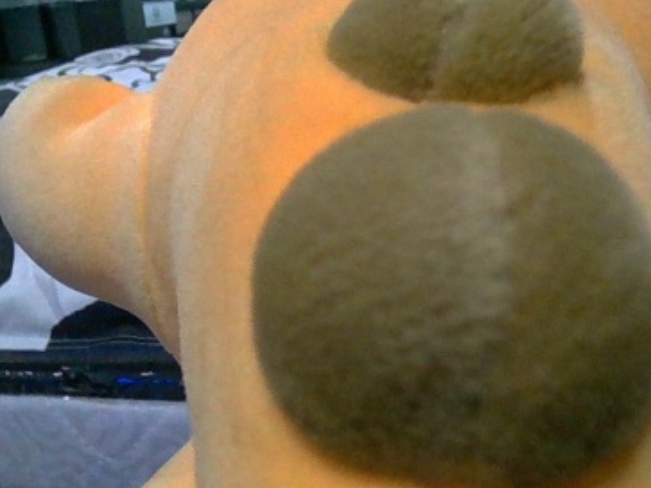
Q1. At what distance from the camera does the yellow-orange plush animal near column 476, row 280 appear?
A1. About 0.048 meters.

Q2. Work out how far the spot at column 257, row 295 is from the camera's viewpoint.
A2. About 0.055 meters.

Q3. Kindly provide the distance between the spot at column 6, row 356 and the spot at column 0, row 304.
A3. About 0.025 meters.

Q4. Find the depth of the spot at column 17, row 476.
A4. About 0.336 meters.

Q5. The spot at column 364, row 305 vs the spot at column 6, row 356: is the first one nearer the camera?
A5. Yes.

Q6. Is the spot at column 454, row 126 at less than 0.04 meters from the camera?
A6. No.

